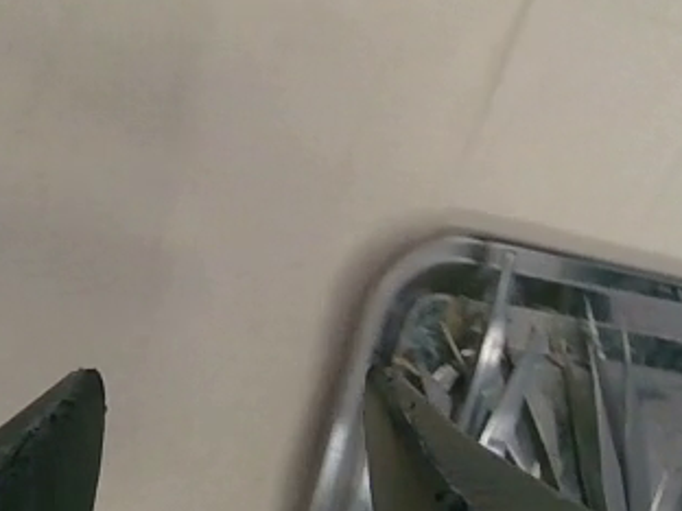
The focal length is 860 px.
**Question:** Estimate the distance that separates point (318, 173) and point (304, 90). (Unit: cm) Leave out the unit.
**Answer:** 2.4

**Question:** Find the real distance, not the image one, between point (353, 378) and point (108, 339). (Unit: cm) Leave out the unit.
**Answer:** 7.5

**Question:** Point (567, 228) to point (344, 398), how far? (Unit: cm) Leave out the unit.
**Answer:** 9.3

